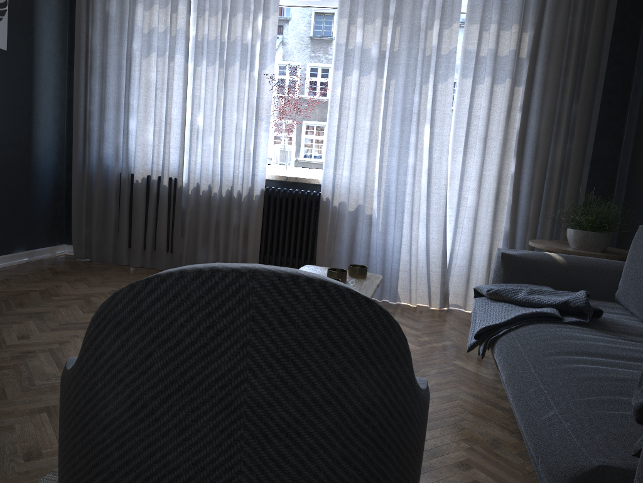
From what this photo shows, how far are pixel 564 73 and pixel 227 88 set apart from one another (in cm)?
235

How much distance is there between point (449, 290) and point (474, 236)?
42 cm

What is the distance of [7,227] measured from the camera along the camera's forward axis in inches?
162

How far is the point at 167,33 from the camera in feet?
13.9

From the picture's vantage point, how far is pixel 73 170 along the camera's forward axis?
14.6 feet

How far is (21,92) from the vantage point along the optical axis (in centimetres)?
410

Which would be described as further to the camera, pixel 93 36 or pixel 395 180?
pixel 93 36

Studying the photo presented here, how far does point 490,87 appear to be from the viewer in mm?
3815

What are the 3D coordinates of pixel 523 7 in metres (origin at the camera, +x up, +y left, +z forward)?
(1.61, -1.34, 3.69)

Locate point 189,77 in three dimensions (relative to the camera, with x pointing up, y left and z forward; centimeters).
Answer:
(130, 99, 419)

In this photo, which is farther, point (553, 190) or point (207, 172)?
point (207, 172)

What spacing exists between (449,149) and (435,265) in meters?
0.82

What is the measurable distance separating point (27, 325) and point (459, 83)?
307 centimetres

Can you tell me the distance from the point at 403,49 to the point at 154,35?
190cm

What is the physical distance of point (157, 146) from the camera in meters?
4.34

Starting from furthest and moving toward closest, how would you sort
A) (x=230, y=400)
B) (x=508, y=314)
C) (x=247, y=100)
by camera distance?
(x=247, y=100) > (x=508, y=314) > (x=230, y=400)

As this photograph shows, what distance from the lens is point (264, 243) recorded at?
4289 mm

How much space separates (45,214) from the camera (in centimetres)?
451

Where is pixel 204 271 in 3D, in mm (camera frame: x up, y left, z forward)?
(-23, 131, 624)

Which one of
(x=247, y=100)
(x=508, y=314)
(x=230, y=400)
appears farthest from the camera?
(x=247, y=100)

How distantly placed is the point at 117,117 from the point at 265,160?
1234mm

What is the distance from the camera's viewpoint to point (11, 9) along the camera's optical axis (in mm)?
3911

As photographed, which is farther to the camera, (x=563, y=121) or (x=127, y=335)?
(x=563, y=121)
